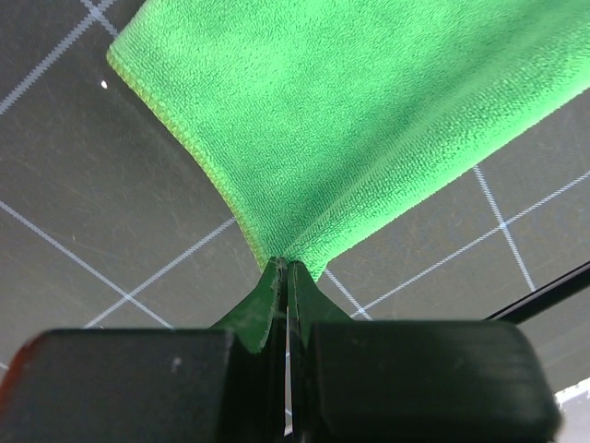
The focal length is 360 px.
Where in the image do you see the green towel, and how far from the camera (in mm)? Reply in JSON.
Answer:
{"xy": [350, 120], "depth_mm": 159}

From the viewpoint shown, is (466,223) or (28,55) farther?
(466,223)

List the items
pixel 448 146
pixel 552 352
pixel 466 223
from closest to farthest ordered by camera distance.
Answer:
1. pixel 448 146
2. pixel 466 223
3. pixel 552 352

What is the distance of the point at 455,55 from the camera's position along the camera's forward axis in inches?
5.92

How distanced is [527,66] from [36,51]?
196mm

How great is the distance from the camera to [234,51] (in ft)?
0.470

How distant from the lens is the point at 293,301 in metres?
0.099

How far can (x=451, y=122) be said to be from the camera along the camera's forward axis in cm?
13.7

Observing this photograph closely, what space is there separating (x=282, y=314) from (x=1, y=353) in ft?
0.790

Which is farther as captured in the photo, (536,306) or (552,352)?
(552,352)

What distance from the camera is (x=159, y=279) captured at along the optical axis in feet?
0.705

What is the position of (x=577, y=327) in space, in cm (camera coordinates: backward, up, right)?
(-27.7, -8.0, 21.8)

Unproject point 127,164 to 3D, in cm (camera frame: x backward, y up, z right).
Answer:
(-17.8, 2.9, -8.3)

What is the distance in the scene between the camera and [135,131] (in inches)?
6.73

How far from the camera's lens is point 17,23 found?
0.145m

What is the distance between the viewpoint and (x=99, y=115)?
16.6 cm

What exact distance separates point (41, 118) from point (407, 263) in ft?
0.697

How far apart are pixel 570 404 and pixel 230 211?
363 millimetres
